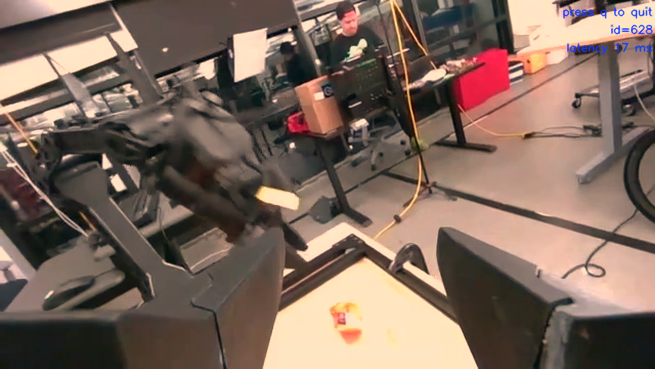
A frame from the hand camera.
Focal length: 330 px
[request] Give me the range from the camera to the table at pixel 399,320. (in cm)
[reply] 53
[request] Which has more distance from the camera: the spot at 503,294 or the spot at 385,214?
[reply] spot at 385,214
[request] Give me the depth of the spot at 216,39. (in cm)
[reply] 324
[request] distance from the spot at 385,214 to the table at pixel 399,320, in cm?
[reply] 214
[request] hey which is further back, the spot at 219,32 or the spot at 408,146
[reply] spot at 408,146
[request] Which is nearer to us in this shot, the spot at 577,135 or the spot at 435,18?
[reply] spot at 577,135
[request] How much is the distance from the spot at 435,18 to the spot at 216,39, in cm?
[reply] 278
